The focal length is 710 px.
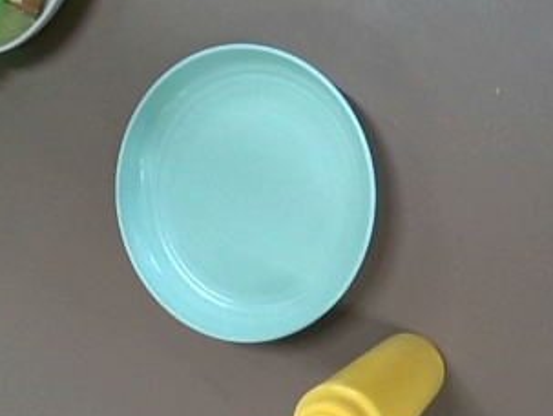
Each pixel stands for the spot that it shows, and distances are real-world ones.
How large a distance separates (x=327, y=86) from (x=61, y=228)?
0.869ft

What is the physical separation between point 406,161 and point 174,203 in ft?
0.568

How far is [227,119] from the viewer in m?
0.500

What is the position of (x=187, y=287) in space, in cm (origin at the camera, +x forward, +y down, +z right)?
(51.4, 5.8, -6.5)

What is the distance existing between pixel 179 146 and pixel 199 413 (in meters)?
0.202

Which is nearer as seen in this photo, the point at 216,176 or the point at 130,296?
the point at 216,176

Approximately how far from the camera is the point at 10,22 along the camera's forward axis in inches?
22.29

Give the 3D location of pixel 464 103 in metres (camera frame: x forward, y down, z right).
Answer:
(0.437, -0.063, 0.114)

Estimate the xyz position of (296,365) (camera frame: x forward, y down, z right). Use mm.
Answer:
(494, 112, 14)

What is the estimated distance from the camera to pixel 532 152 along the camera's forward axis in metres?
0.421

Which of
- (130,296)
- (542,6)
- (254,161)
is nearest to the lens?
(542,6)

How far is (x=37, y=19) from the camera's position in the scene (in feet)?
1.864

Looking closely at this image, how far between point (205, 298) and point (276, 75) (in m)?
0.163

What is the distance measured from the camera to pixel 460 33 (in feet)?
1.436

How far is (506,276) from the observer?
0.429 m

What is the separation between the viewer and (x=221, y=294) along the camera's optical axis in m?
0.506

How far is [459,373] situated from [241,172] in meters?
0.199

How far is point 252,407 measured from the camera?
510mm

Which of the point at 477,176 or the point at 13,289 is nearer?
the point at 477,176

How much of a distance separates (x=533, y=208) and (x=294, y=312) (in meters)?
0.166

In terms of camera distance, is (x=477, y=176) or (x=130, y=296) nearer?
(x=477, y=176)

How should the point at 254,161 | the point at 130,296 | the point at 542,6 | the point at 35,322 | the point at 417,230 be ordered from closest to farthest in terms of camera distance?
the point at 542,6 → the point at 417,230 → the point at 254,161 → the point at 130,296 → the point at 35,322

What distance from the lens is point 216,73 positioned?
19.44 inches
